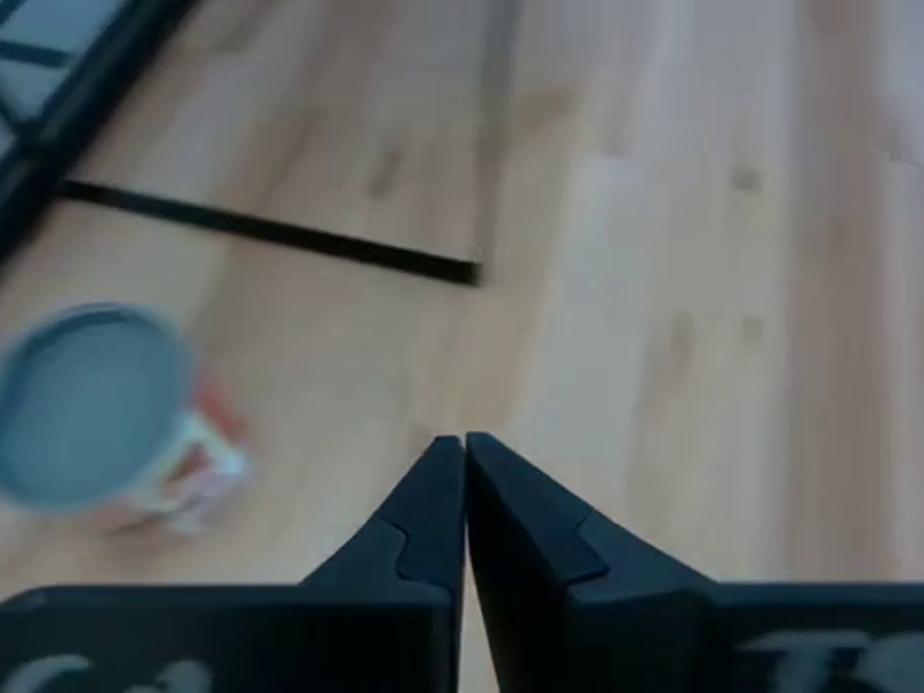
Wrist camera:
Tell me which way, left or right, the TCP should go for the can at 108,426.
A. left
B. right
A
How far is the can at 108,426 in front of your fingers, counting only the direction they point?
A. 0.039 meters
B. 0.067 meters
B
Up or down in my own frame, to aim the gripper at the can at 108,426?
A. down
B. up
A
